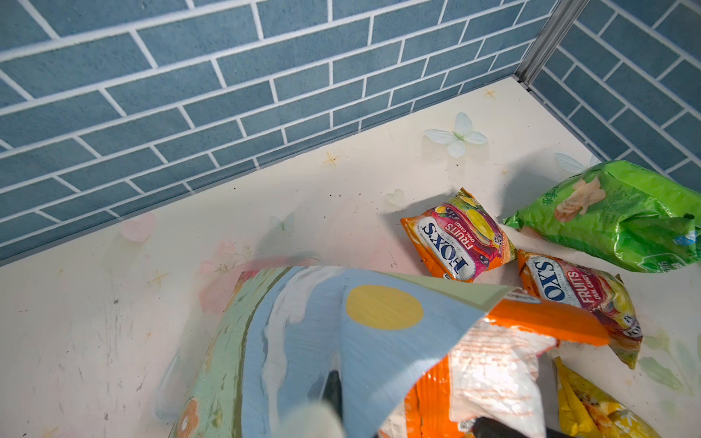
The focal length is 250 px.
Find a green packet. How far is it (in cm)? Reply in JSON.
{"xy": [617, 212], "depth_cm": 29.1}
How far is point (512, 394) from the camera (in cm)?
10.1
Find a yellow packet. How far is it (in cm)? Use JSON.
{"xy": [592, 414], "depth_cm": 27.4}
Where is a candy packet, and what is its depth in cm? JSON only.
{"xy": [461, 242], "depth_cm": 33.7}
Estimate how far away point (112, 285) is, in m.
0.364
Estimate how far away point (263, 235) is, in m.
0.396
